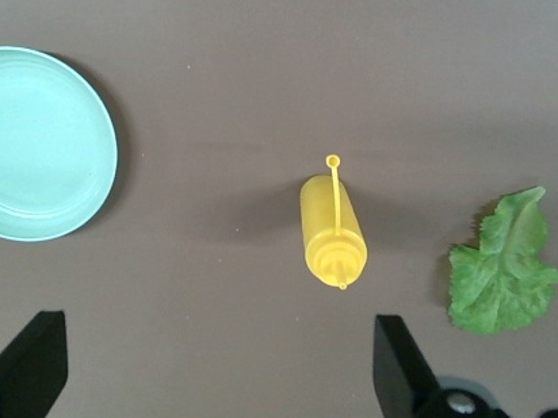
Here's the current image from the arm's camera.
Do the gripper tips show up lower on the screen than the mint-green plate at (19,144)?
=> Yes
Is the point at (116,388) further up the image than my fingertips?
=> No
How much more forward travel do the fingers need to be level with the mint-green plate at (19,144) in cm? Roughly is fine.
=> Around 37 cm
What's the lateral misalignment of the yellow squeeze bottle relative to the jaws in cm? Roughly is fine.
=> 7 cm right
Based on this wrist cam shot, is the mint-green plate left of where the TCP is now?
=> Yes
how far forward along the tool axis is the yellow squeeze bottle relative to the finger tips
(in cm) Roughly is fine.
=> Around 23 cm
